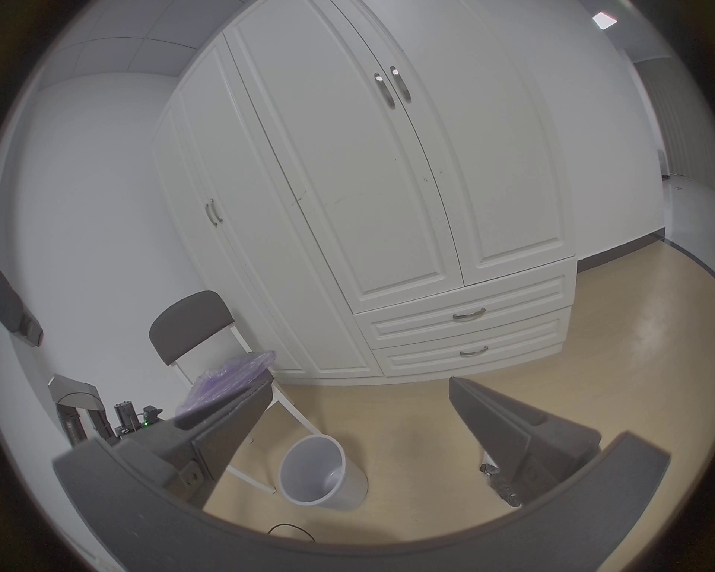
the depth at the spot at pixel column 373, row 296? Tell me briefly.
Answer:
Estimated at 65.5 cm.
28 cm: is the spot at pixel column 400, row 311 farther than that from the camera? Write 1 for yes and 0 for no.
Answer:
1
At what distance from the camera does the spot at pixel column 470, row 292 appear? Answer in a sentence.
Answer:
It's about 54.8 cm away.
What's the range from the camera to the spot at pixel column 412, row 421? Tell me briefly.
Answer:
Looks like 65.9 cm.
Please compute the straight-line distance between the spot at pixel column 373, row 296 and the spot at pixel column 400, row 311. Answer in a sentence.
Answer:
They're about 10.6 cm apart.
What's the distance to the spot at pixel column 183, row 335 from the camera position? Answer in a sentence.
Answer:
The depth is 64.0 cm.
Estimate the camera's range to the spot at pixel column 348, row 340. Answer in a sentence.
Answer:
I'd estimate 79.1 cm.
